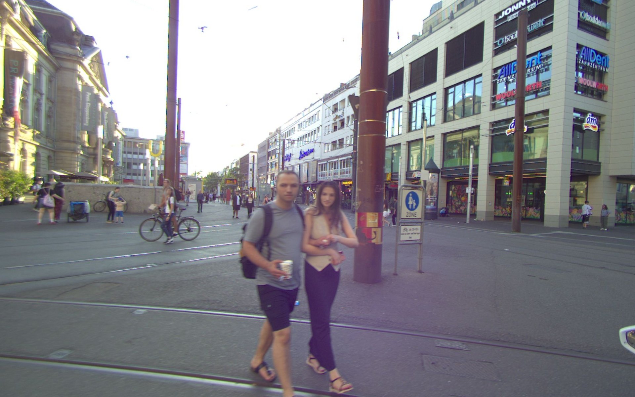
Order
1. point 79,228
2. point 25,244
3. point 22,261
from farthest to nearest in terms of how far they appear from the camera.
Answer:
point 79,228 > point 25,244 > point 22,261

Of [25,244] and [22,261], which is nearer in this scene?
[22,261]

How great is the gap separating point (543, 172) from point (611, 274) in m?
18.2

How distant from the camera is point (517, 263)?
8267 millimetres

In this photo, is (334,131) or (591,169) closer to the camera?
(591,169)

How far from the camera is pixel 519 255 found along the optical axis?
9.52 metres

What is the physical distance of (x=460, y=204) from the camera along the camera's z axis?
119 feet

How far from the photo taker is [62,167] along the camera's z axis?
35.2 metres

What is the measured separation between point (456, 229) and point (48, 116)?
50630mm

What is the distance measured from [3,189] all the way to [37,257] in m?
17.2

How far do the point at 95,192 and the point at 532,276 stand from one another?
22.5 m

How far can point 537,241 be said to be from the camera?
1362 cm

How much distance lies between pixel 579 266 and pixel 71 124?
55124 millimetres

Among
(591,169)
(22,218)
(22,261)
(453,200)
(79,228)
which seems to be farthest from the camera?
(453,200)

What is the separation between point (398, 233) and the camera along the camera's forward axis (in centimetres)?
612

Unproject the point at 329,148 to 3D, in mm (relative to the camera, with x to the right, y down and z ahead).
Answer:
(1704, -9019, 57691)

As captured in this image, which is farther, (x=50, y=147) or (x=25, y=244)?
(x=50, y=147)

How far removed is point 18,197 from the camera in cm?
2100

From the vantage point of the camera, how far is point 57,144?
43.4 meters

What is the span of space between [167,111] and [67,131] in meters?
38.8

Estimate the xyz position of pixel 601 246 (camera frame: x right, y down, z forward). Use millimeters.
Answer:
(11063, 1717, 12795)

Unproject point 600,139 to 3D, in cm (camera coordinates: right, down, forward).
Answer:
(2100, -441, 2441)

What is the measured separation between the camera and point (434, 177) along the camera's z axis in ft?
96.0
